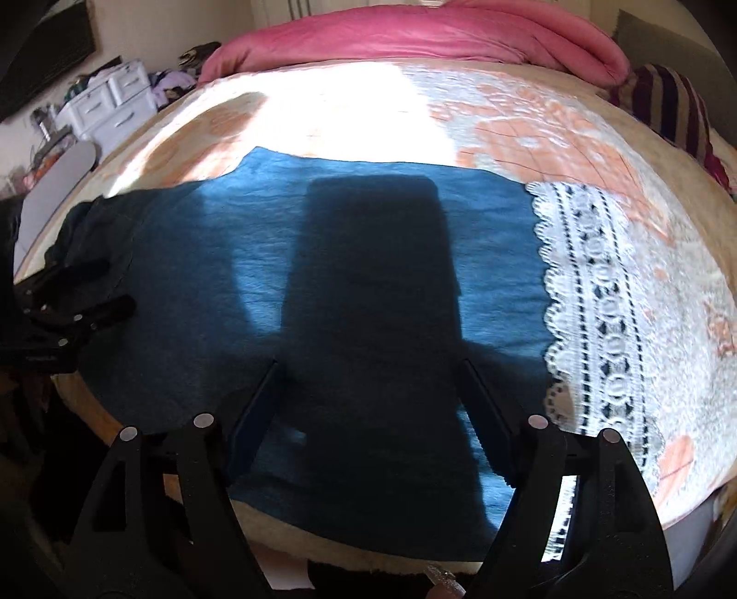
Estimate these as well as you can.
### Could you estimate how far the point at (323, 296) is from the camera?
~0.136 m

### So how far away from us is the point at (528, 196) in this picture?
~0.149 m

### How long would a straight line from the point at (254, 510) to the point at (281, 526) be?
~0.015 m

